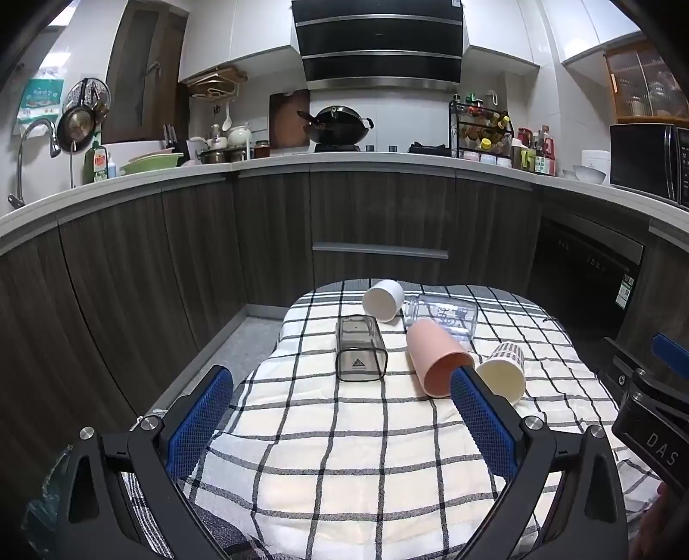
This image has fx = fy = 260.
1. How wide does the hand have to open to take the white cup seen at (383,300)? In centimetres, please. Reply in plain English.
The physical width of the white cup seen at (383,300) comes out to 8.0 cm.
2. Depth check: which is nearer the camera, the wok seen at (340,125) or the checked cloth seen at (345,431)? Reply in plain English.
Weighing the wok seen at (340,125) against the checked cloth seen at (345,431) for camera distance, the nearer is the checked cloth.
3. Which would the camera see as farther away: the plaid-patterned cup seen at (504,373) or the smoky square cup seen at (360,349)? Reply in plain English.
Given the plaid-patterned cup seen at (504,373) and the smoky square cup seen at (360,349), the farther one from the lens is the smoky square cup.
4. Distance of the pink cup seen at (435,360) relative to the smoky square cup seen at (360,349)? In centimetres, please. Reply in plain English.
The distance from the smoky square cup seen at (360,349) to the pink cup seen at (435,360) is 14.3 cm.
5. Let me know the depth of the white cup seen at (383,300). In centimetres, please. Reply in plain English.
The z-distance from the camera to the white cup seen at (383,300) is 46.7 cm.
